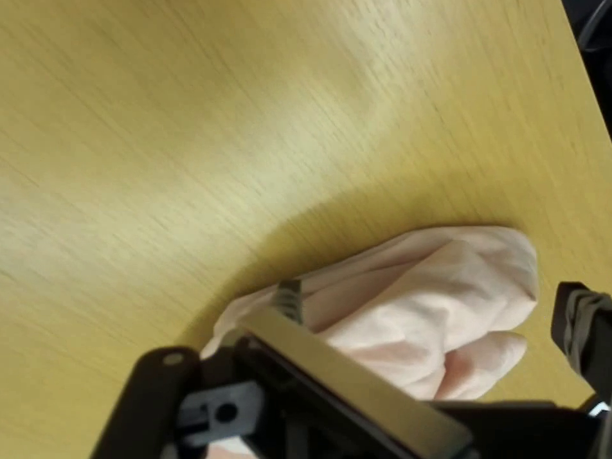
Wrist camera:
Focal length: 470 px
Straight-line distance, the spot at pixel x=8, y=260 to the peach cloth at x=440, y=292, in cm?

It's about 21.3 centimeters.

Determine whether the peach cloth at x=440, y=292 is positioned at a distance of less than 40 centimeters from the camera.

yes

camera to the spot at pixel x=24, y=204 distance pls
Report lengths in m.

It's roughly 0.232 meters from the lens.

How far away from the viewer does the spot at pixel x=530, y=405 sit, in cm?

It's 9.2 centimeters away.

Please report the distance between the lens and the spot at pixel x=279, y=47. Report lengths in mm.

Estimated at 213 millimeters.

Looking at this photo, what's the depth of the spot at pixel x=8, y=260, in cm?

24.4 centimeters or so.

